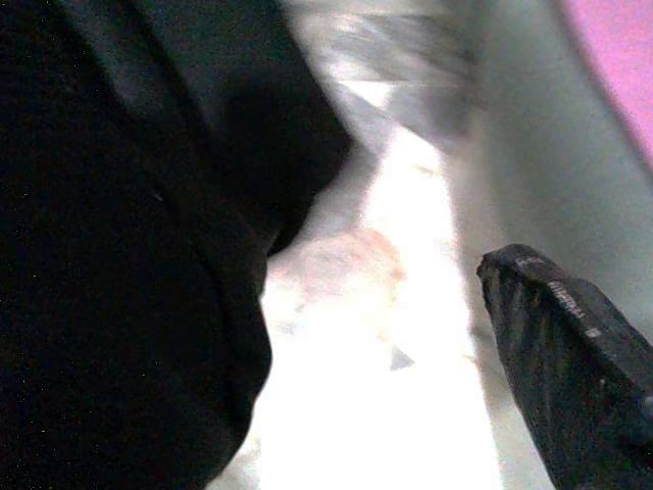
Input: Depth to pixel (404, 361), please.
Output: Around 73.7cm
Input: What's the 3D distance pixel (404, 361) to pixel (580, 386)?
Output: Around 70.7cm
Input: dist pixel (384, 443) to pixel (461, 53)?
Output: Around 71.7cm
